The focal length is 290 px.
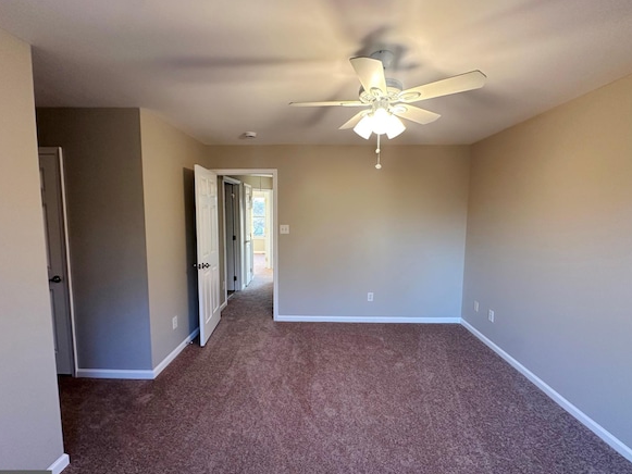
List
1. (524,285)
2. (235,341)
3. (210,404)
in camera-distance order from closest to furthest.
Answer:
(210,404) → (524,285) → (235,341)

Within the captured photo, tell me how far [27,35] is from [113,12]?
0.56m

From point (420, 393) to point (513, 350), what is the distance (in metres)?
1.15

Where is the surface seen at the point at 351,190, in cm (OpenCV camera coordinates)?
(47, -60, 378)

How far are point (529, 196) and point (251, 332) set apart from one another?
3321 millimetres

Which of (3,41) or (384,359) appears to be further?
(384,359)

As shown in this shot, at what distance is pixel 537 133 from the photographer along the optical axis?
8.30ft

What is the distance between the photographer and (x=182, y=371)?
272 cm

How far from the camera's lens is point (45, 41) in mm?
1449

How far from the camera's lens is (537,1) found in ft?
3.83

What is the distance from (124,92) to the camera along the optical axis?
2.07 m

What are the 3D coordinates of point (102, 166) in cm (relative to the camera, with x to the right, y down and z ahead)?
(-178, -58, 240)

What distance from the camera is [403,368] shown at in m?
2.81

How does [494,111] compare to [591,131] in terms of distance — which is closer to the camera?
[591,131]

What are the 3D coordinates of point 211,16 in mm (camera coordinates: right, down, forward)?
(-461, -971, 1271)

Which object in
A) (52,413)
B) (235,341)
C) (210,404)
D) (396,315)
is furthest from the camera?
(396,315)

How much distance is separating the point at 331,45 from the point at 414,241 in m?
2.85

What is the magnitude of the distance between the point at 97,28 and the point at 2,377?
5.60 feet

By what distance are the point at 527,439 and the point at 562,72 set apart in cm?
237

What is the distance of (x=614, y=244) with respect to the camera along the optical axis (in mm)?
1892

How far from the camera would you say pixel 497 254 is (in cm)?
311

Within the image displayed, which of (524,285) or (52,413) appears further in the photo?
(524,285)

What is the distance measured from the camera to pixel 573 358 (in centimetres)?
217
